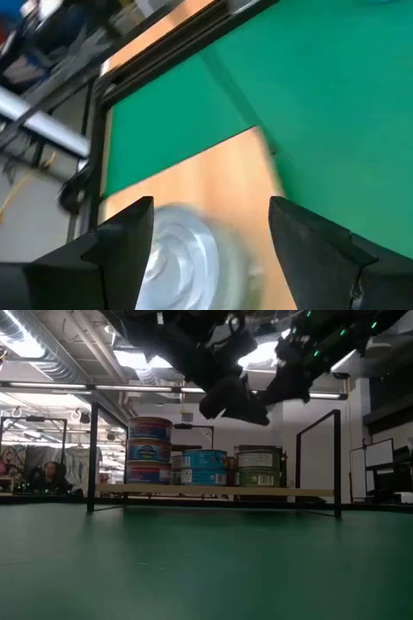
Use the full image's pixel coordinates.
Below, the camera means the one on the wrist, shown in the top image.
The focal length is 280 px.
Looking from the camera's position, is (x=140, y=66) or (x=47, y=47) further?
(x=47, y=47)

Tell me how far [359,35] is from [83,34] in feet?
7.402

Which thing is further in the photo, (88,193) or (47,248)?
(47,248)

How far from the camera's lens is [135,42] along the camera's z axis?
0.542 m

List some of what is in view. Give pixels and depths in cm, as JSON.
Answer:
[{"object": "tin lid", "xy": [179, 253], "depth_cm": 16.8}]

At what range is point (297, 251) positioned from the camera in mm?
87

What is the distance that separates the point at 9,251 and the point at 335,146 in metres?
2.543

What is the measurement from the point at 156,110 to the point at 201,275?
1.009 feet

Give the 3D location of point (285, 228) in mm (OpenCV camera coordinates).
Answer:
(26, 24, 94)

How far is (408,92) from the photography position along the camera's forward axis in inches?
9.75

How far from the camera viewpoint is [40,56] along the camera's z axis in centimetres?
208.3

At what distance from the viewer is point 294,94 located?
0.307 m

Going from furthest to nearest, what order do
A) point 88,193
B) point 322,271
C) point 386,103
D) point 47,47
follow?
point 47,47 > point 88,193 > point 386,103 > point 322,271

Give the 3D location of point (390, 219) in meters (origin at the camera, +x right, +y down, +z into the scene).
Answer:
(0.136, 0.048, 0.213)

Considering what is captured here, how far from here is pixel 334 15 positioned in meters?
0.327

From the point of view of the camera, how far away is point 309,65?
0.314m

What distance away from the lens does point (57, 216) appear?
190.6 centimetres

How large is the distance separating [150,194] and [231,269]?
0.152 metres
